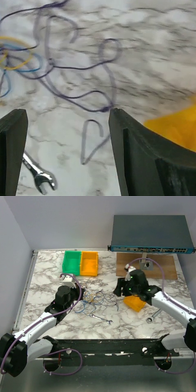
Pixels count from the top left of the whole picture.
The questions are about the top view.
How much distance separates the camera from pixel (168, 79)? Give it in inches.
10.1 in.
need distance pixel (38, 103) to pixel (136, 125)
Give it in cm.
21.4 cm.
